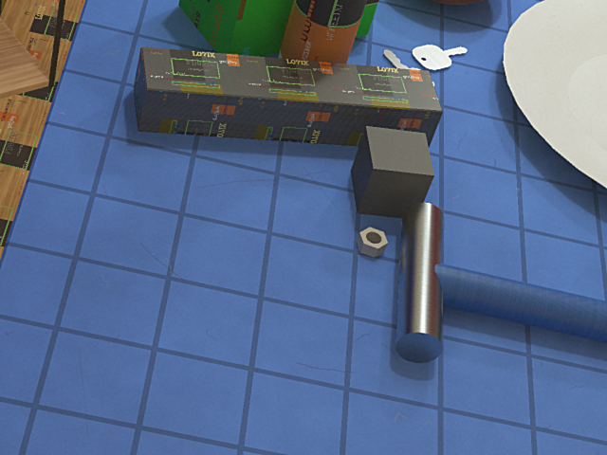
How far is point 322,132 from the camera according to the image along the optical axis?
3.027 feet

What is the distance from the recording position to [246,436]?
74.6 centimetres

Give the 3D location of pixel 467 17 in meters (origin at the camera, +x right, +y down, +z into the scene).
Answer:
(0.127, -0.163, 1.078)

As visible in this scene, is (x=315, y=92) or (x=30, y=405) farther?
(x=315, y=92)

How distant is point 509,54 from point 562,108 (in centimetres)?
5.6

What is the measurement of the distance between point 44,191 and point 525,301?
0.298 metres

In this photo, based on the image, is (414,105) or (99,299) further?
(414,105)

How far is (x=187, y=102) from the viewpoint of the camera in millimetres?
886

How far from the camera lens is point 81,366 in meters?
0.754

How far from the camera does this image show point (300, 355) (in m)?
0.795

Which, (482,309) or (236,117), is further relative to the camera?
(236,117)

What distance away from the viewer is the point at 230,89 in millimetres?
891

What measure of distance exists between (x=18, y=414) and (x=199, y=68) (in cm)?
27.8

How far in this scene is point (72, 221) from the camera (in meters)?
0.828

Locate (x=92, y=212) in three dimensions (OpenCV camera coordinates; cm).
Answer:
(-12.7, -0.9, 83.7)

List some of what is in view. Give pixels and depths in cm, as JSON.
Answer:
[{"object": "hammer", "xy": [472, 294], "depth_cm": 83.3}, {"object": "key", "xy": [435, 57], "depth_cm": 102.6}]

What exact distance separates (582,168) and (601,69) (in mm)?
148

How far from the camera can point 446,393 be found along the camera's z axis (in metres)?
0.801
